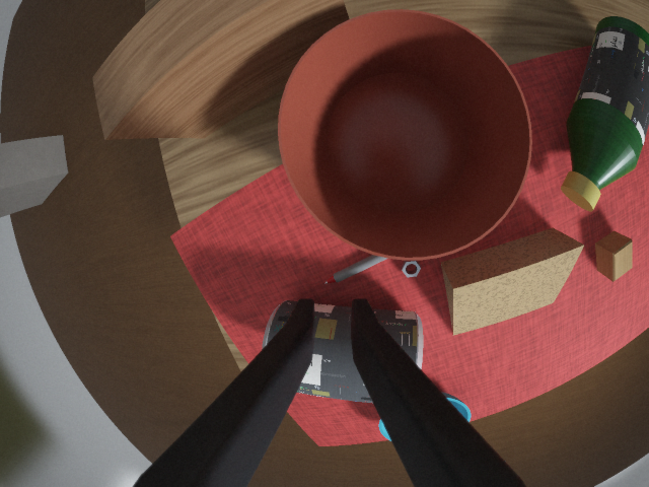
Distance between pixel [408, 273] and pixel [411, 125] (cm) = 11 centimetres
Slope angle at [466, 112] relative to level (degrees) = 85°
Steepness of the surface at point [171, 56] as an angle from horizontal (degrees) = 0°
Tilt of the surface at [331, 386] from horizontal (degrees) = 0°
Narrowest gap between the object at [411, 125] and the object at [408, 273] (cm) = 4 centimetres
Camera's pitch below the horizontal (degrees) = 68°
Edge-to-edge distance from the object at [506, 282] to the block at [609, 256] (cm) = 5 centimetres
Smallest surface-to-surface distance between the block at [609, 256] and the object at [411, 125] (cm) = 15 centimetres
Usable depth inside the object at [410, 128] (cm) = 8 centimetres
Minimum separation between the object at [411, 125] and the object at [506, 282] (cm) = 4 centimetres
